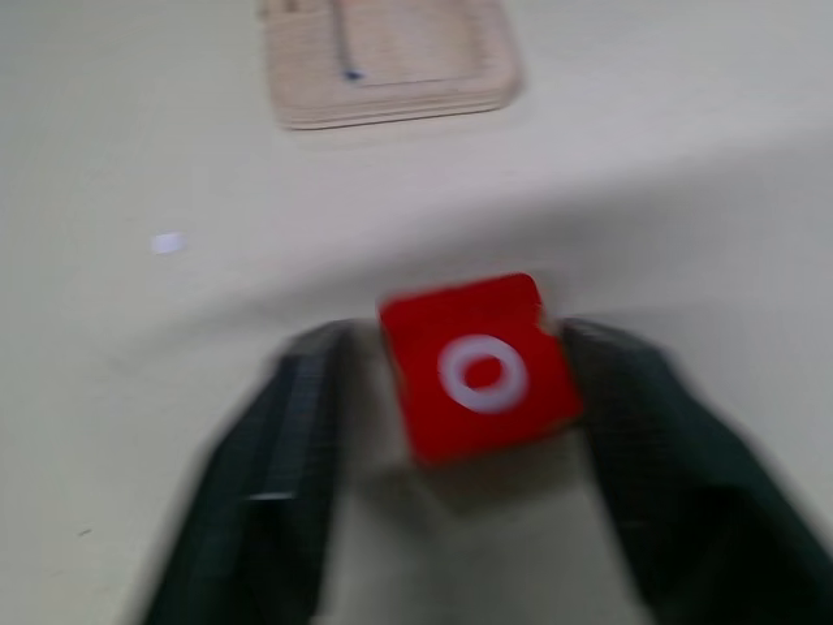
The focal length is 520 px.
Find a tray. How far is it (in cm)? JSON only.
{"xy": [384, 59], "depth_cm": 12.9}
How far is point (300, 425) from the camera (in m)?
0.07
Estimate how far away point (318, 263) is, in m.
0.11
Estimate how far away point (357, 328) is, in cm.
10.7
